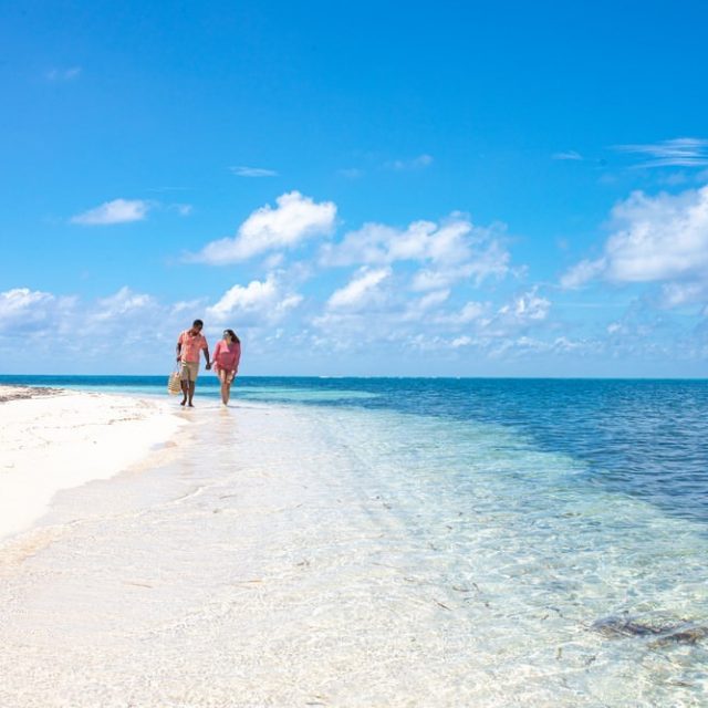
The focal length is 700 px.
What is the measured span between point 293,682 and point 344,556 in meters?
2.63

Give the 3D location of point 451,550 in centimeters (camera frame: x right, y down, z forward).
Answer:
(94, 189, 670)

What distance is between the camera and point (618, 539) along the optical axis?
291 inches

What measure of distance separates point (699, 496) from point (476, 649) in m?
7.60

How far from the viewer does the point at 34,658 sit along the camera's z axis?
3725mm

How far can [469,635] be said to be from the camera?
4457 mm

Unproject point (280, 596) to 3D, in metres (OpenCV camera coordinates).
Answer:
(-0.53, 1.76, 5.04)

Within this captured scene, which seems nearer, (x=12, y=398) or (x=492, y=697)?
(x=492, y=697)

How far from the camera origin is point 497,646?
4.30 m

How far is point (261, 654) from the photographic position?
3.99 metres

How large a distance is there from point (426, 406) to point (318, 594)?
109ft

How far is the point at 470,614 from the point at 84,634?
2532 mm

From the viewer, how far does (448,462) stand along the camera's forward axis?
13.4 meters

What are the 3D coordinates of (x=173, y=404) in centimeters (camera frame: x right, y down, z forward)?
(-767, 214, 2953)

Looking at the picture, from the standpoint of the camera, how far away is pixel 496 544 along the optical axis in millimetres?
6984

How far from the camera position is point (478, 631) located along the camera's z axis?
4.55m

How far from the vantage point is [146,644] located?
4020mm

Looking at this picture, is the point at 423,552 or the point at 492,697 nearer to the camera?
the point at 492,697

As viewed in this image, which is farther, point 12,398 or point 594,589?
point 12,398

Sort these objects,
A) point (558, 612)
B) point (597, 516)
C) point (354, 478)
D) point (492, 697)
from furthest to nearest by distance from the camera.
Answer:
1. point (354, 478)
2. point (597, 516)
3. point (558, 612)
4. point (492, 697)

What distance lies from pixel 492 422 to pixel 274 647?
2271 cm

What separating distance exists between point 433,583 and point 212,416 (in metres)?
17.9

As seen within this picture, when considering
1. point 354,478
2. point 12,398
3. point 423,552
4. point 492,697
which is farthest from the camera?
point 12,398
